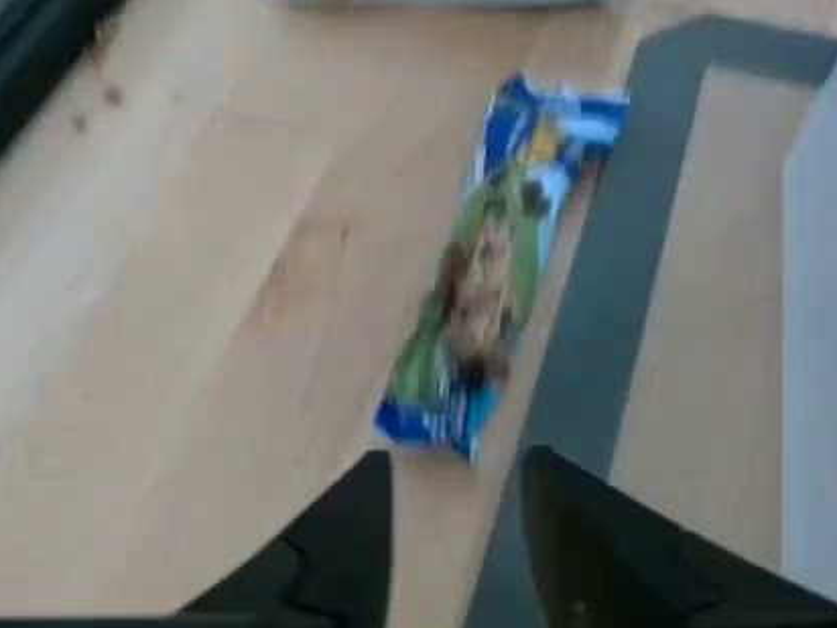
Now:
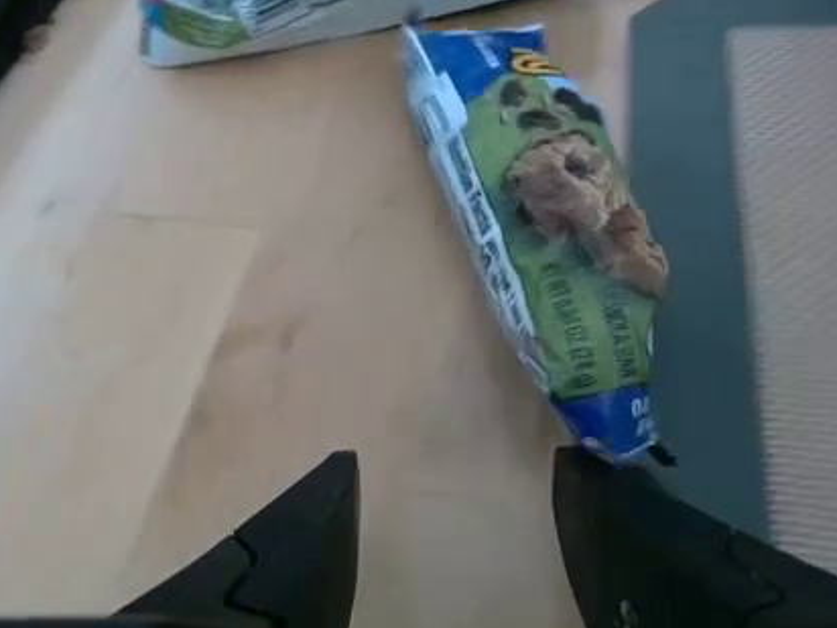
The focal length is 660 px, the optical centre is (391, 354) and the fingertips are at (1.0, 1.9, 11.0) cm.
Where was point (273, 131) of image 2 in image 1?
[355, 74]
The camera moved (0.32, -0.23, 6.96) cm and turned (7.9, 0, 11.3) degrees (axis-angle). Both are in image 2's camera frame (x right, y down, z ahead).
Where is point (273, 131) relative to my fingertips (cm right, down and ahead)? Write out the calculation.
Same point in image 1: (355, 74)
Lens distortion: small
Without the rotation = (355, 74) rotated by (-7.9, 0, -11.3) degrees = (314, 187)
Disparity in y = 187 − 131 = 56 px
Pixels from centre = 187 − 354 = -167 px
Depth = (focal length × move down − pixels from centre × move ahead) ÷ disparity = (660 × (-0.23) − (-167) × 6.96) ÷ 56 = (-151.8 − (-1162.32)) ÷ 56 = 1010.52 ÷ 56 = 18.0 cm
Right of the camera = (x − centre x) × depth ÷ focal length = (273 − 391) × 18.0 ÷ 660 = -3.2 cm
Down from the camera = (y − centre y) × depth ÷ focal length = (131 − 354) × 18.0 ÷ 660 = -6.1 cm
Offset = (right, down, depth) − fingertips = (-3.2, -6.1, 18.0) − (1.0, 1.9, 11.0) = (-4.2, -8.0, 7.0) cm
Would closing now pinch that exact spot? no
